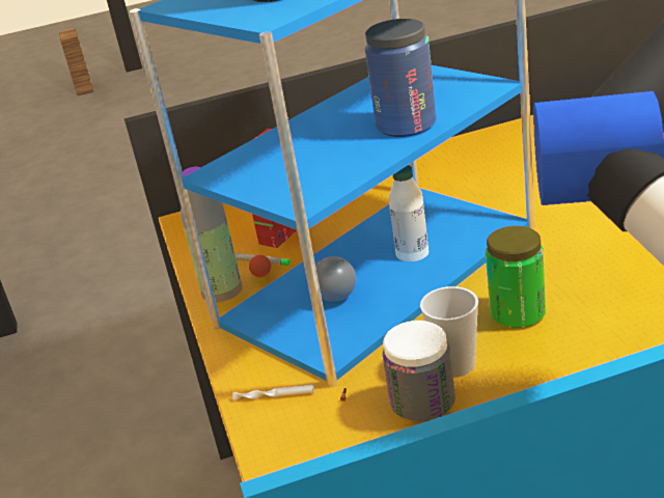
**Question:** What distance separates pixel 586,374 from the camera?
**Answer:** Approximately 0.92 meters

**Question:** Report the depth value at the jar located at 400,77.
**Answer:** Approximately 1.27 meters

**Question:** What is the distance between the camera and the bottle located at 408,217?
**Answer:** Approximately 1.45 meters

